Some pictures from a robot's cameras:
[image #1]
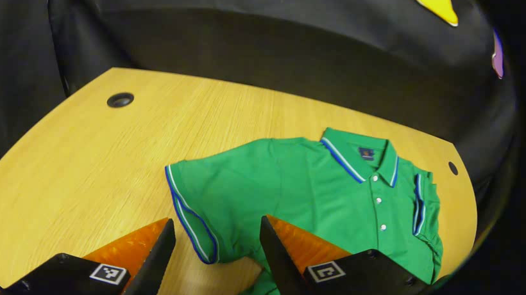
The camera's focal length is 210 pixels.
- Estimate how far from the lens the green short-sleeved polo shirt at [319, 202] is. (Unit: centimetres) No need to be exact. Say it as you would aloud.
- twenty-two centimetres
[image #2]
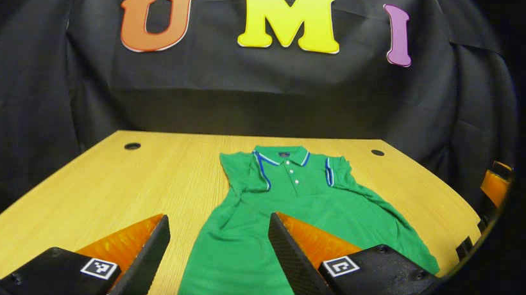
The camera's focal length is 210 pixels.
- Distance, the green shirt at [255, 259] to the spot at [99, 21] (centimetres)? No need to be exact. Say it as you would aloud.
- ninety-four centimetres
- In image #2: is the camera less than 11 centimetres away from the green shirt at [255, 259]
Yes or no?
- no
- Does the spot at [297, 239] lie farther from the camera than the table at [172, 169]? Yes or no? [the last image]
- no
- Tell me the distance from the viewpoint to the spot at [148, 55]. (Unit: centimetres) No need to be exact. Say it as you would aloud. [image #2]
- fifty-four centimetres
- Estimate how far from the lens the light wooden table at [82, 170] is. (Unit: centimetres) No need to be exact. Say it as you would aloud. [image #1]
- nineteen centimetres
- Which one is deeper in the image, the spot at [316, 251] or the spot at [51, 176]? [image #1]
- the spot at [51, 176]
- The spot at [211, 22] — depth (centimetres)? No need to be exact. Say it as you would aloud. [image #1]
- twenty-nine centimetres
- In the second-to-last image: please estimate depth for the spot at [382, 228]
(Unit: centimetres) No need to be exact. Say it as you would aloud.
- twenty-one centimetres
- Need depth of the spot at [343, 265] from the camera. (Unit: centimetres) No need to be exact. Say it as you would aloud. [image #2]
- seven centimetres
